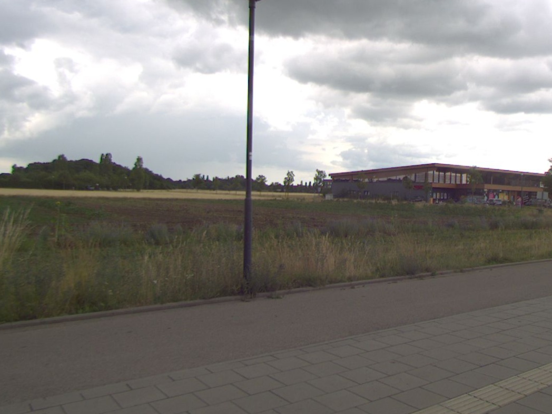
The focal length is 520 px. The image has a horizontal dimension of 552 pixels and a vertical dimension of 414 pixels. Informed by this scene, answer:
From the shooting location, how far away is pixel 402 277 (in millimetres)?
8873

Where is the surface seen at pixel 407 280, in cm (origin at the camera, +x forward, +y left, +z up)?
(855, -221, -118)

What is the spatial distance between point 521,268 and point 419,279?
2.64 m

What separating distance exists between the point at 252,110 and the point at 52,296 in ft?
10.9

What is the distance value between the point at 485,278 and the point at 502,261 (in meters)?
2.56

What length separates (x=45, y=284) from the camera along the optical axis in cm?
647

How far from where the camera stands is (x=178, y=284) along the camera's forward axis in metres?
7.64

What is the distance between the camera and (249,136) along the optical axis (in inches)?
294

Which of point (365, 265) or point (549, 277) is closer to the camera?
point (549, 277)

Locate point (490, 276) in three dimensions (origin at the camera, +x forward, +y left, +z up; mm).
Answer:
(8841, -3793, -1193)

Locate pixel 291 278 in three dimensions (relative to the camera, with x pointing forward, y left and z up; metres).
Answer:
(7.96, -0.25, -1.04)

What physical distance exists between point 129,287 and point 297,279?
7.76ft

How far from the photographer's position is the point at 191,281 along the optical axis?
740 cm

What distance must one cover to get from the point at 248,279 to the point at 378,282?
2257 millimetres

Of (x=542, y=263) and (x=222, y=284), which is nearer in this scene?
(x=222, y=284)

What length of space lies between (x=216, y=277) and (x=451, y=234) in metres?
15.4

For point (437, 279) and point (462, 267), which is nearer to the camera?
point (437, 279)

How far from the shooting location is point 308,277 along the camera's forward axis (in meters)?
8.11

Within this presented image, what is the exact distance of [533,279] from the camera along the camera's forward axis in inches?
333

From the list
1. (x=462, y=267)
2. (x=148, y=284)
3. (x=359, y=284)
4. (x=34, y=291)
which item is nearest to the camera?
(x=34, y=291)

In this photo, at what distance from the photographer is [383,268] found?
362 inches

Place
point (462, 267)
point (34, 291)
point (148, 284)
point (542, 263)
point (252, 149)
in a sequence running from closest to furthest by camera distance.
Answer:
point (34, 291) → point (148, 284) → point (252, 149) → point (462, 267) → point (542, 263)

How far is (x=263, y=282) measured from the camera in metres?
7.52
